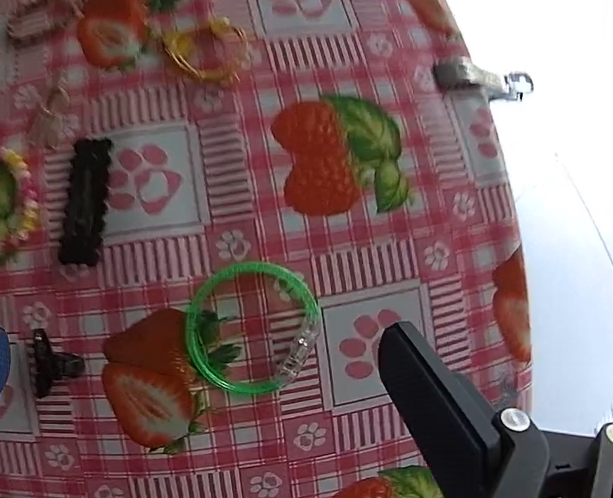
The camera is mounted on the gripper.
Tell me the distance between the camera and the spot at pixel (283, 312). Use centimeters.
25.5 cm
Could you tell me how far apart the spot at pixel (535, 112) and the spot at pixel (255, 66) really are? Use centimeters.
101.7 cm
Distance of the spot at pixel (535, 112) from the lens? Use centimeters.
101.2 cm
